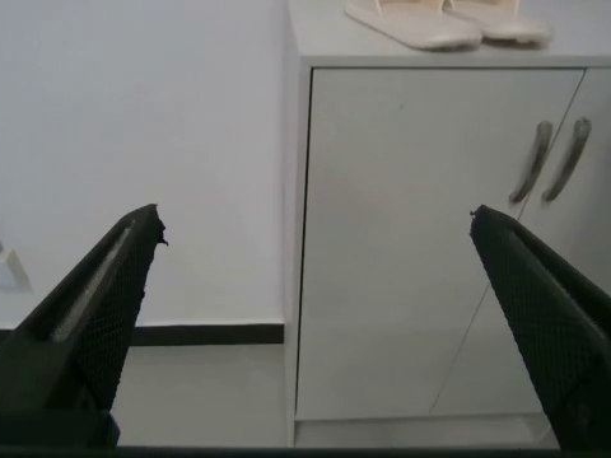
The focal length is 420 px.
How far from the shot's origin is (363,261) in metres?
0.43

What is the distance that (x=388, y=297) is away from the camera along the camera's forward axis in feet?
1.54

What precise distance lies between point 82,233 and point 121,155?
16.3 cm

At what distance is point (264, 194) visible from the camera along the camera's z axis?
639 millimetres

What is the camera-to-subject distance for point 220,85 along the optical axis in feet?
1.77

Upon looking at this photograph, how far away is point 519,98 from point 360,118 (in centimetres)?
13.0

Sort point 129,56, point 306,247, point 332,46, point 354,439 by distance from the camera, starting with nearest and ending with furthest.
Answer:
point 332,46 → point 306,247 → point 129,56 → point 354,439

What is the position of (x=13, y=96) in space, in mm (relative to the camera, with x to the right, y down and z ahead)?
(-379, -173, 514)

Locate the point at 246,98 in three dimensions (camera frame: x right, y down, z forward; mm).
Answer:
(-80, -174, 552)

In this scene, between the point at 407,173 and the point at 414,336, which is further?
the point at 414,336

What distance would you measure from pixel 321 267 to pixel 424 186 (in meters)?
0.13

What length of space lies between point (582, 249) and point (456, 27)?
0.944 feet

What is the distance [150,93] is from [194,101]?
0.184 ft

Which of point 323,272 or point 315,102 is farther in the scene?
point 323,272

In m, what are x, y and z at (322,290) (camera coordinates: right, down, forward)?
(0.017, 0.067, 0.448)

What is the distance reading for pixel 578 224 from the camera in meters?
0.43

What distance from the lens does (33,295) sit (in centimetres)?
71.2

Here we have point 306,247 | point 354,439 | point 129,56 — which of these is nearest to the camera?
point 306,247

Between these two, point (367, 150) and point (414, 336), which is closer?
point (367, 150)

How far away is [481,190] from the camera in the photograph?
39.0 cm

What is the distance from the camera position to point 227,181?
62.1 cm

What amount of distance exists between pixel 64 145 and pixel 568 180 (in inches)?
23.83

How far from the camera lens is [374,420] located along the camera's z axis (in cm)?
74.3
